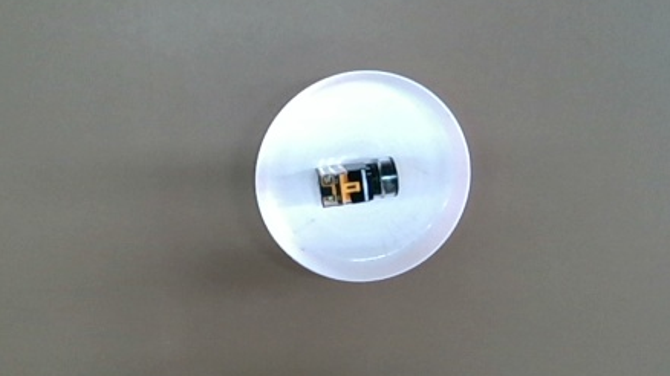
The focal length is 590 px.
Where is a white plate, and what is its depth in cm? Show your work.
Pixel: (361, 115)
Opposite edges: (256, 175), (470, 175)
Apparent size = 470 − 256 = 214 px
Real size ≈ 18.4 cm
Depth = focal length × real size ÷ apparent size = 590 × 18.4 ÷ 214 = 50.7 cm
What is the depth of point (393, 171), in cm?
49.4
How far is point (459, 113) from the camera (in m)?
0.514
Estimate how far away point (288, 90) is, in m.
0.509
